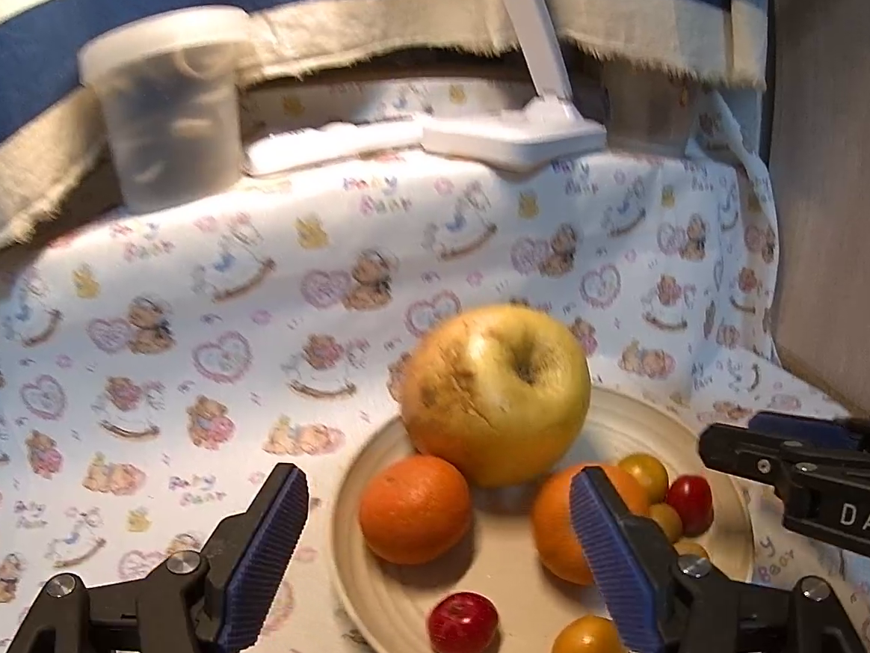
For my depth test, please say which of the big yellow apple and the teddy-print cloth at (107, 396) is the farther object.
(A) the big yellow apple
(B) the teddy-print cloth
B

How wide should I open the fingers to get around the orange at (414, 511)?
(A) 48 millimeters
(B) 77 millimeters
A

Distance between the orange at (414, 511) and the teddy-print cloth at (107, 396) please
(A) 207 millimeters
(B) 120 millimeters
A

